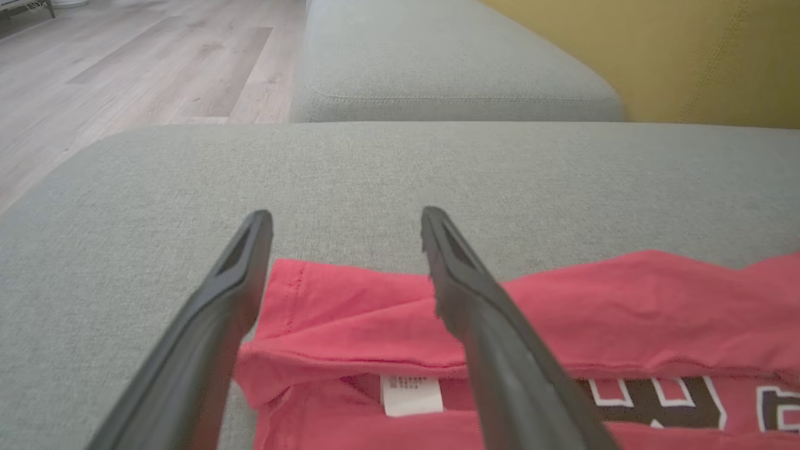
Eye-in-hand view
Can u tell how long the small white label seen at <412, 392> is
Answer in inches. About 1.0 in.
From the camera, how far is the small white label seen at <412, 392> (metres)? About 0.168 m.
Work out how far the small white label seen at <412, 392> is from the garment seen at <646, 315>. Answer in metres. About 0.125 m.
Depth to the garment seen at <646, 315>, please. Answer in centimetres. About 18.5 cm.
